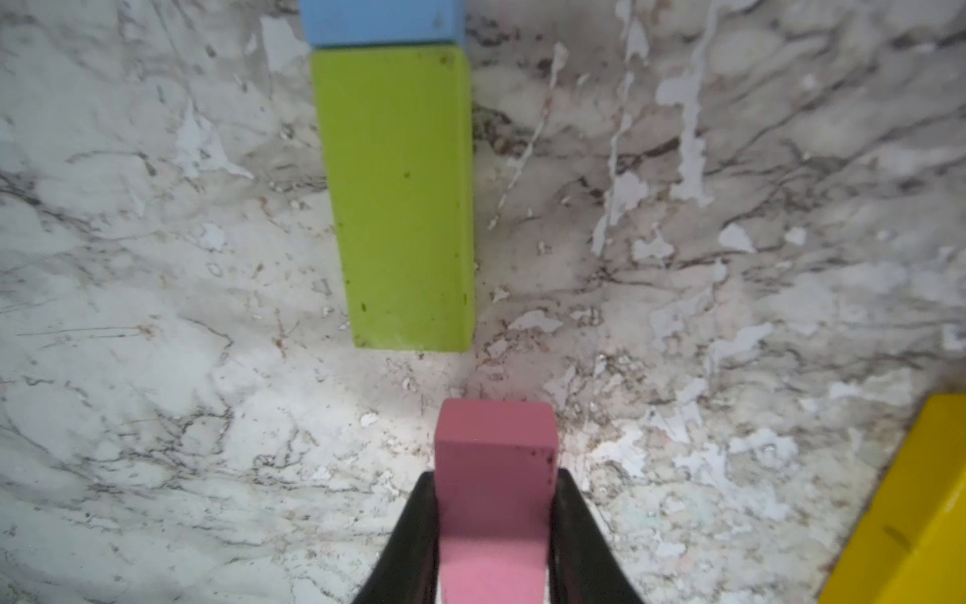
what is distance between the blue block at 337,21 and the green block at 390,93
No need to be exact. About 14 millimeters.
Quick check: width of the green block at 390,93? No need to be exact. About 30 millimeters.
